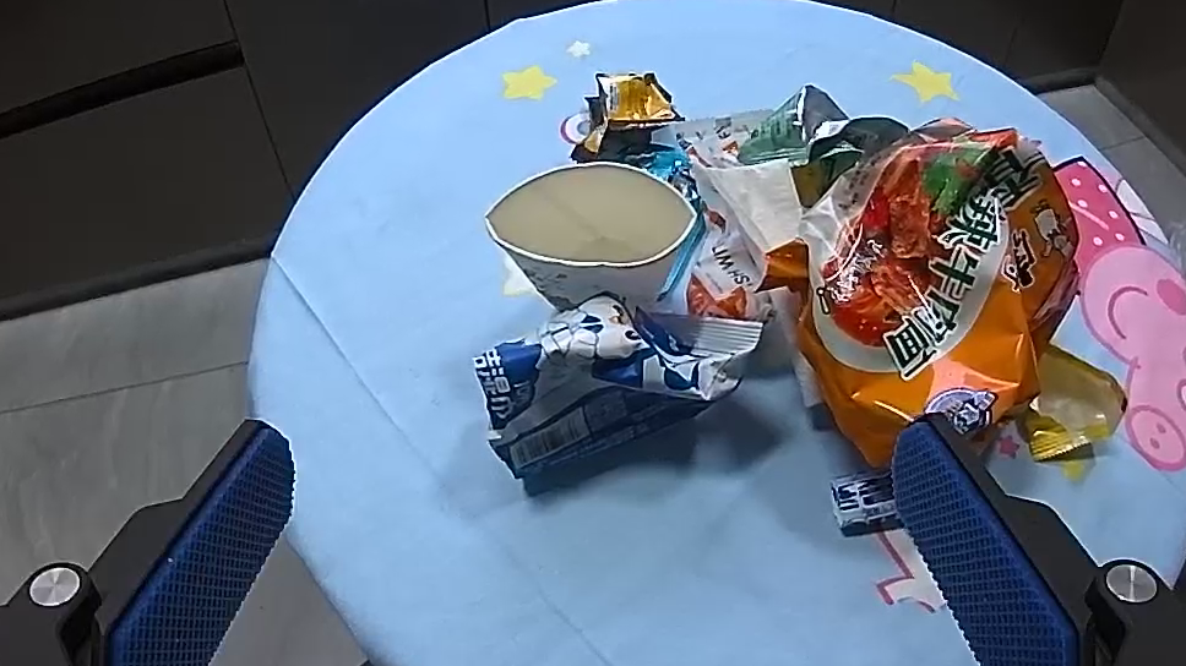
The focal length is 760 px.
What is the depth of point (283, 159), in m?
1.05
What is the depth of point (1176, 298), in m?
0.37
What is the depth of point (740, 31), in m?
0.56
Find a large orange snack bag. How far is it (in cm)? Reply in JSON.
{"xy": [940, 249], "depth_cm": 29.3}
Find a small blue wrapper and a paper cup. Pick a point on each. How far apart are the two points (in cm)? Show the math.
Small blue wrapper: pixel (607, 371), depth ≈ 28.8 cm
Paper cup: pixel (580, 227), depth ≈ 33.1 cm
Difference across the image ≈ 5.7 cm
Depth difference = 33.1 - 28.8 = 4.3 cm
Distance = sqrt(difference across the image^2 + depth difference^2) = sqrt(5.7^2 + 4.3^2) = 7.1 cm
